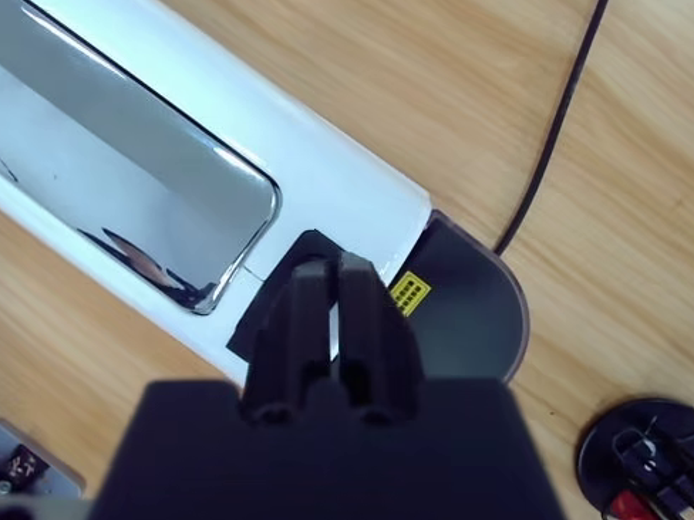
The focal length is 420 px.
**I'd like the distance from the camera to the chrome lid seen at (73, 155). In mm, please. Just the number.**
130

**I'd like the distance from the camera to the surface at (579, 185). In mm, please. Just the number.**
334

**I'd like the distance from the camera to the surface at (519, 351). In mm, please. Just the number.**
177

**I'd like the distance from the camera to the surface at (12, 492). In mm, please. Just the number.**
349

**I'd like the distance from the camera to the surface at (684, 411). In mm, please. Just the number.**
337

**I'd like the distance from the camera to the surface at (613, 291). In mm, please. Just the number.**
340

